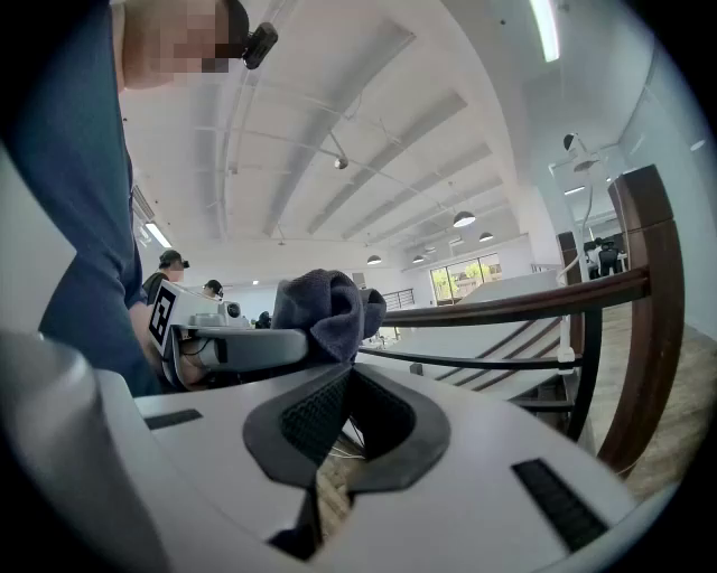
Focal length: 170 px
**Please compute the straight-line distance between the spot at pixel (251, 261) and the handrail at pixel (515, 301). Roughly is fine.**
20 ft

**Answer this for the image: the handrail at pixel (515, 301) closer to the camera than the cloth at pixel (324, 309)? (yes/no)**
no

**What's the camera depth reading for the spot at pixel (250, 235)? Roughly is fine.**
16 ft

